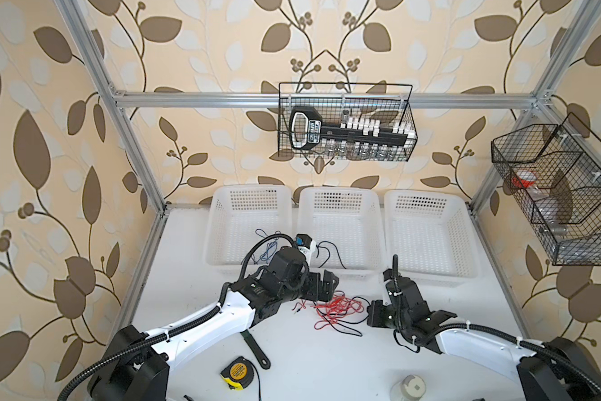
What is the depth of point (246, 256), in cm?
76.1
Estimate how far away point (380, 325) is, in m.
0.813
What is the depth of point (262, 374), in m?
0.849
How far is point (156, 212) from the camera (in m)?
1.260
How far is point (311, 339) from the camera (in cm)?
91.2
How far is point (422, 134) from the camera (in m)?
1.026
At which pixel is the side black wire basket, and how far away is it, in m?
(586, 209), 0.736 m
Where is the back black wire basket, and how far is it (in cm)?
(316, 120), 83.2 cm
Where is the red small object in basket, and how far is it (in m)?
(526, 184), 0.827 m
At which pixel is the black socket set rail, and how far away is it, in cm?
(308, 129), 85.4 cm
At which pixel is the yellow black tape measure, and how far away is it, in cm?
(240, 372), 81.9 cm
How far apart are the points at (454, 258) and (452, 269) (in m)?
0.038
